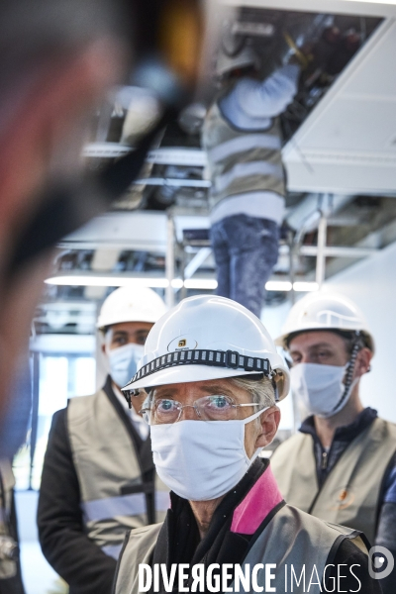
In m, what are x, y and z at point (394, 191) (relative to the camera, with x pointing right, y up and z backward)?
(1.41, 0.75, -4.83)

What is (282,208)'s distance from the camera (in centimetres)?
270

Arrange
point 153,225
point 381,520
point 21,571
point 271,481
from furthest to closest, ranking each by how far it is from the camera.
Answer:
point 153,225 → point 21,571 → point 381,520 → point 271,481

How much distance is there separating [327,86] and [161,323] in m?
2.65

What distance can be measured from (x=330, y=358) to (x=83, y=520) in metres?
1.02

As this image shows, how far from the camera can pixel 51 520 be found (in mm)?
2146

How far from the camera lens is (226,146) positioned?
2.89m

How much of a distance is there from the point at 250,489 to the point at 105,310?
151 cm

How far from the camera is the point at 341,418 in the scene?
2.37 meters

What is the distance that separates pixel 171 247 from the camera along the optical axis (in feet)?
11.8

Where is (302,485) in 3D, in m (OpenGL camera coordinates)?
(0.35, -0.64, -2.28)

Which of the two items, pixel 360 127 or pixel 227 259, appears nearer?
pixel 227 259

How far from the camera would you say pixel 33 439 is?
0.44m

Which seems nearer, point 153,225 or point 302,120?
point 302,120

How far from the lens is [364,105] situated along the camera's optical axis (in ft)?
12.3

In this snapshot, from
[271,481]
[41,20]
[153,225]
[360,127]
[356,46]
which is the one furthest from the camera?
[153,225]

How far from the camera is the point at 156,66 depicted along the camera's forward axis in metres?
0.39

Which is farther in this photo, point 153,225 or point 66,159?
point 153,225

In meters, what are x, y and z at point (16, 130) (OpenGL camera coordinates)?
(-0.08, 0.08, -0.31)

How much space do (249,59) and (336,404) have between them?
1.73m

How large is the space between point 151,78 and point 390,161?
13.7 feet

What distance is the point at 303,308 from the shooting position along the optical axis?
2.52 meters

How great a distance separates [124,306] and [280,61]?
1385 millimetres
